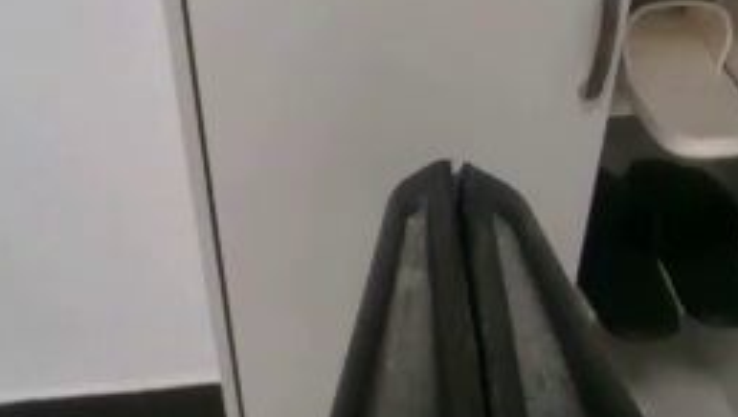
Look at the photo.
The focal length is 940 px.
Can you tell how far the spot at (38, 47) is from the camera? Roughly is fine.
Roughly 85 cm.
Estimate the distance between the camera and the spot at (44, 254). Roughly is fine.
Close to 100 cm.
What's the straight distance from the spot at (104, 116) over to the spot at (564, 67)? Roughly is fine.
About 49 cm.
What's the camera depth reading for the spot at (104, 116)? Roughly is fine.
I'd estimate 90 cm.
